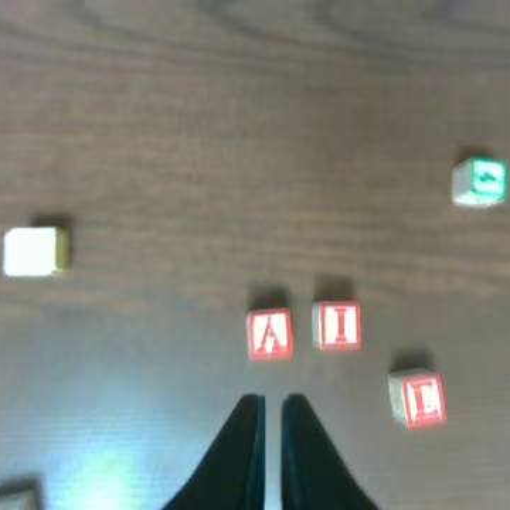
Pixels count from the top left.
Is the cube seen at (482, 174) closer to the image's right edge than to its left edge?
yes

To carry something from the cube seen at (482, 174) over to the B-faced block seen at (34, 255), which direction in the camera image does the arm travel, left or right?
left

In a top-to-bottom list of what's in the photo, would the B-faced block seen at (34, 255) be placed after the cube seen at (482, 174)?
yes

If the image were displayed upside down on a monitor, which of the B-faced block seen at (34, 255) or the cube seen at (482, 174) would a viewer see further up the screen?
the B-faced block

